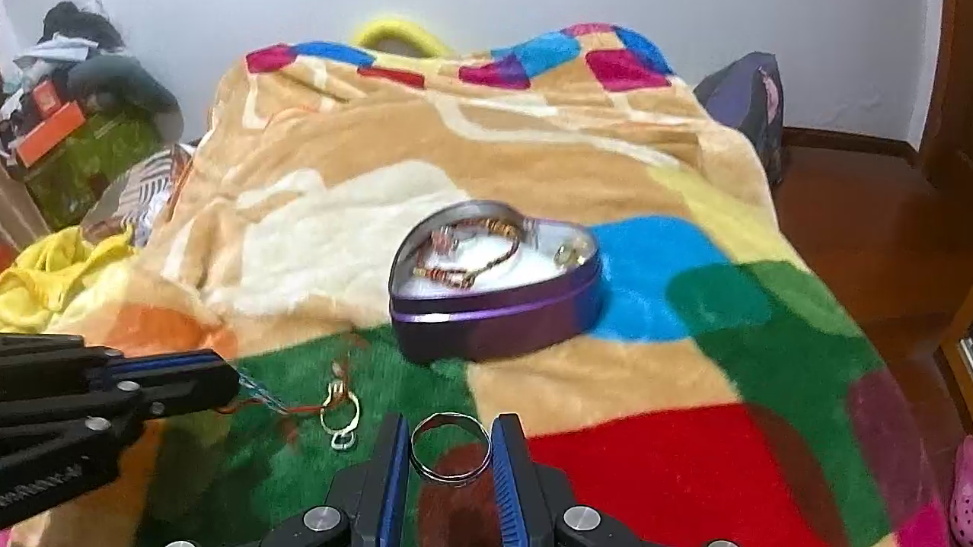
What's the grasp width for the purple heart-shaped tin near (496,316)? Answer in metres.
I'd put it at 0.096m.
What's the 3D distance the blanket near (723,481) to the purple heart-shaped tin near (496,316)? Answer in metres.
The distance is about 0.111m.
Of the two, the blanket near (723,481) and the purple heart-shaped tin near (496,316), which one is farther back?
Farther: the purple heart-shaped tin
